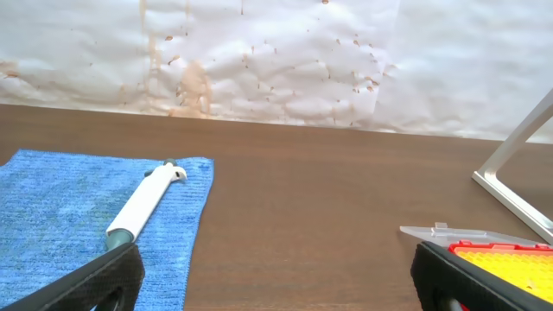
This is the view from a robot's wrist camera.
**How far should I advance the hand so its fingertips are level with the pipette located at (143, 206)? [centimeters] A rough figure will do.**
19

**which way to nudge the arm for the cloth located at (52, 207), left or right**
left

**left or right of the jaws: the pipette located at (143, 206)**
left

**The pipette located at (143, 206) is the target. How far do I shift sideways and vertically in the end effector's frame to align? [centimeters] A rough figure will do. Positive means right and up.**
(-16, -12)

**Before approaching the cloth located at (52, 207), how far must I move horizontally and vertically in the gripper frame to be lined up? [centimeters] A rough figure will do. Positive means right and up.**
(-28, -13)

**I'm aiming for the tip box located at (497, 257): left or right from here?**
right

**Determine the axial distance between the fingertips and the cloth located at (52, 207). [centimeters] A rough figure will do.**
18

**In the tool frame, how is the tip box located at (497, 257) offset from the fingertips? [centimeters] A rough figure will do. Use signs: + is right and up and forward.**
(20, -13, 13)

